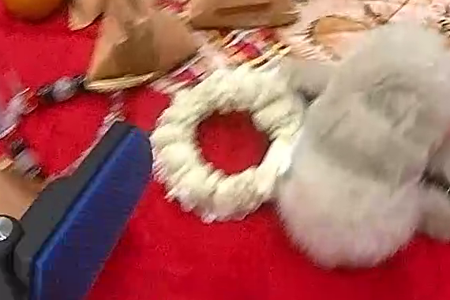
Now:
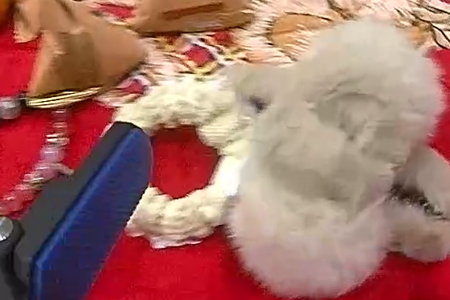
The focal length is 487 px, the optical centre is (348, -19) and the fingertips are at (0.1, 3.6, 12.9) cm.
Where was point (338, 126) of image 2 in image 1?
[384, 114]
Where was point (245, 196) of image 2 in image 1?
[297, 173]
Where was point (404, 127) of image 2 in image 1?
[438, 119]
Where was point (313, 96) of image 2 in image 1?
[363, 87]
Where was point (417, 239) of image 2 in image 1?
[440, 221]
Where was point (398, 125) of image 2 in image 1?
[433, 116]
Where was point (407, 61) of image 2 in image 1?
[441, 62]
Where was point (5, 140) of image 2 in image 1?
[60, 120]
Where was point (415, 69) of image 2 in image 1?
[447, 70]
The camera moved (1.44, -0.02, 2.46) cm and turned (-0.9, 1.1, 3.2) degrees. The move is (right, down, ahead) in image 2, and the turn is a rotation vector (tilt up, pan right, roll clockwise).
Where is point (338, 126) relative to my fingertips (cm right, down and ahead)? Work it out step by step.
Match in image 1: (384, 114)
Lens distortion: small
Without the rotation = (384, 114) rotated by (0.9, -1.1, -3.2) degrees = (382, 104)
Disparity in x = 382 - 338 = 44 px
Pixels from centre = 382 - 348 = 34 px
Depth = (focal length × move right - pixels from centre × move ahead) / disparity = (487 × 1.44 - 34 × 2.46) / 44 = (701.28 - 83.64) / 44 = 617.64 / 44 = 14.0 cm
Right of the camera = (x - centre x) × depth / focal length = (338 - 348) × 14.0 / 487 = -0.3 cm
Down from the camera = (y - centre y) × depth / focal length = (126 - (-19)) × 14.0 / 487 = 4.2 cm
From the fingertips = (right, down, depth) - fingertips = (-0.3, 4.2, 14.0) - (0.1, 3.6, 12.9) = (-0.4, 0.6, 1.1) cm
If I closed now, would that point be between the fingertips? maybe
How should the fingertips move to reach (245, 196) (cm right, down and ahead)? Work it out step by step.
Match in image 1: (297, 173)
Lens distortion: too large to triangulate
Depth by eye ≈ 13.6 cm
Right of the camera ≈ -3.2 cm
Down from the camera ≈ 6.6 cm
From the fingertips = (right, down, depth) - fingertips = (-3.2, 6.6, 13.6) - (0.1, 3.6, 12.9) = (-3.3, 3.0, 0.7) cm
If I closed now, would that point be between the fingertips? no
